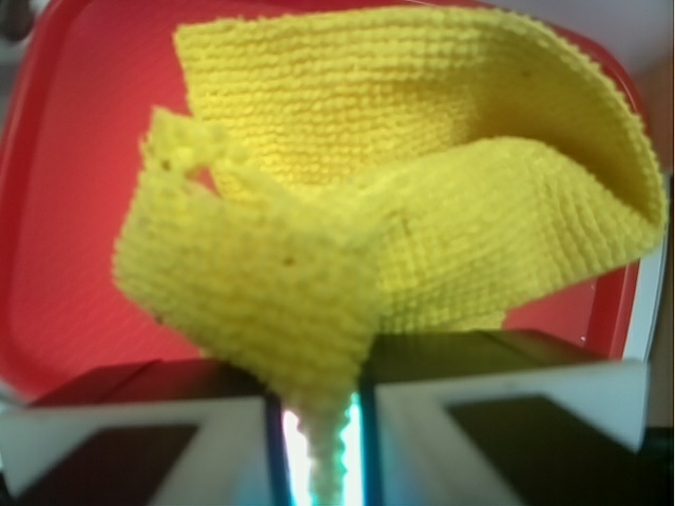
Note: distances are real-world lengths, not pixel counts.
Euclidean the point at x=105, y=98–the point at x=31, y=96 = 59 millimeters
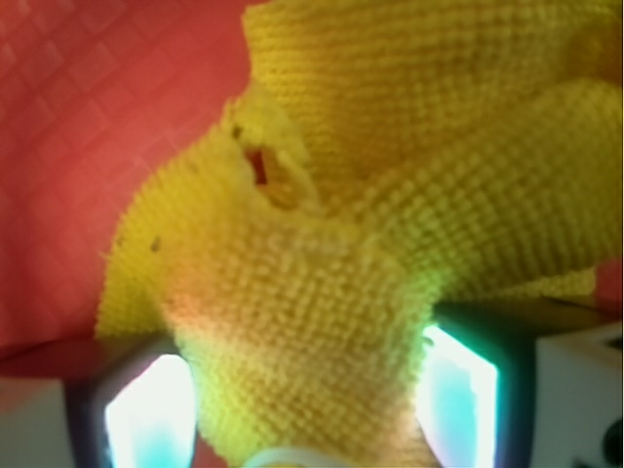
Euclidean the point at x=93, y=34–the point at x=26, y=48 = 16 millimeters
